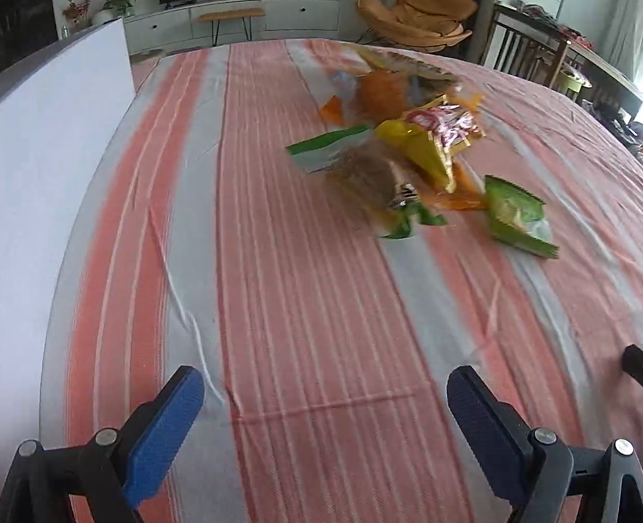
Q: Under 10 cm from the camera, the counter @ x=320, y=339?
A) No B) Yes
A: A
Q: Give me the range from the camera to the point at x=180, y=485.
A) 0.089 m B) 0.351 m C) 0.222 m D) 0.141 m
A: A
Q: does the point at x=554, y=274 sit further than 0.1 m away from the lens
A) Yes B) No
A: A
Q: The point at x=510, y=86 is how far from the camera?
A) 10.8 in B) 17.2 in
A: B
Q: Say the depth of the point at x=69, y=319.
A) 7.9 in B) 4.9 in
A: B
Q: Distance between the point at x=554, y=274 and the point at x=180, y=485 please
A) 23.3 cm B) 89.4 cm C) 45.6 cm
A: A
